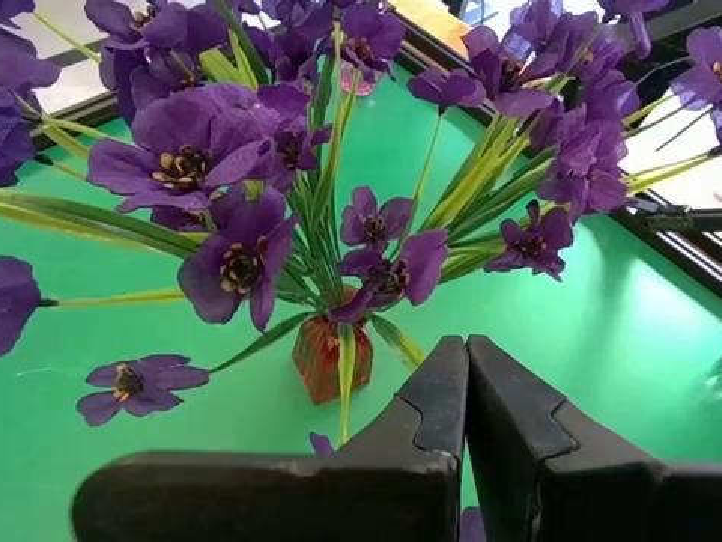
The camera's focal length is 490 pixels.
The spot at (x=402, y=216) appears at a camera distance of 0.19 meters.
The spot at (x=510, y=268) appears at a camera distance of 0.17 meters.
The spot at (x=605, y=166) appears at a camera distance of 0.15 meters.
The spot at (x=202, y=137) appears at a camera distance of 0.11 meters.
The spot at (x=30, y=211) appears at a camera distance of 0.12 meters.
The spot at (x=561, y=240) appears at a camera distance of 0.17 meters.
